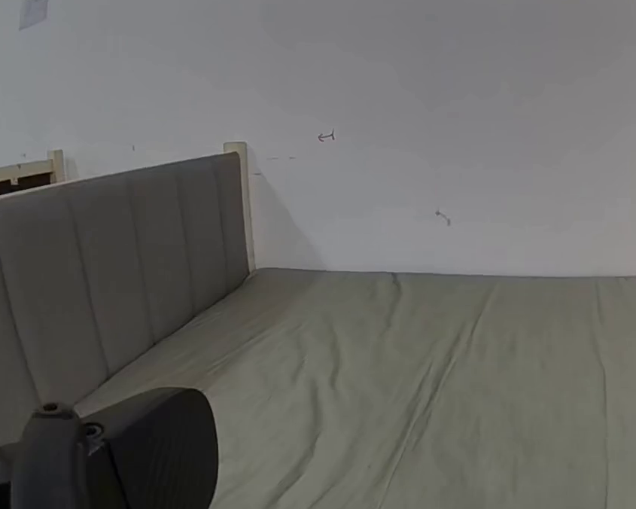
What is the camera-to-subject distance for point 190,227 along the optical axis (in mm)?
1019

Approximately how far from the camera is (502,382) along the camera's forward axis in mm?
661

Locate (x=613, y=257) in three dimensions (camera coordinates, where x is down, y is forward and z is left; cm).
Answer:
(3.1, 102.0, -83.3)

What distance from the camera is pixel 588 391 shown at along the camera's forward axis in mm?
586

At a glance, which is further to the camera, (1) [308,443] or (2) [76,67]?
(2) [76,67]

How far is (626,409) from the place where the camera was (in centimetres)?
51.7

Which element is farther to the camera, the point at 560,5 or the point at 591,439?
the point at 560,5

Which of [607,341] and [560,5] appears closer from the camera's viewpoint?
[607,341]

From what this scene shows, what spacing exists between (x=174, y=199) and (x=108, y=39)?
88.2 cm

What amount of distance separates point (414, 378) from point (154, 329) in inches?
21.71

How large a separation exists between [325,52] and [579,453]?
112.1 cm

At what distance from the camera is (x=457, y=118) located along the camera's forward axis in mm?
1057

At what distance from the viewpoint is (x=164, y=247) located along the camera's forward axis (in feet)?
3.051

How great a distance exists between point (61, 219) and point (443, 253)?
0.952 meters

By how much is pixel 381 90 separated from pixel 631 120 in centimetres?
71.0

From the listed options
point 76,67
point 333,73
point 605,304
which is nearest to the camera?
point 605,304

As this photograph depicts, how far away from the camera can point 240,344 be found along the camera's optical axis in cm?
88.3

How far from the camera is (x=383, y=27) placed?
1048mm

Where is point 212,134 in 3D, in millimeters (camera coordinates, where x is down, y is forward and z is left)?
(-365, 1313, 345)

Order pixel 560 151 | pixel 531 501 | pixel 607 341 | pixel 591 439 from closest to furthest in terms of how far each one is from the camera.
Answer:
pixel 531 501 < pixel 591 439 < pixel 607 341 < pixel 560 151

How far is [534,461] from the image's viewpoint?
18.81 inches

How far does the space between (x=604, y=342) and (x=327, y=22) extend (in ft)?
3.545

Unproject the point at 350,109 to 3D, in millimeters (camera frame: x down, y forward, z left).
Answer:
(-402, 1148, -80)
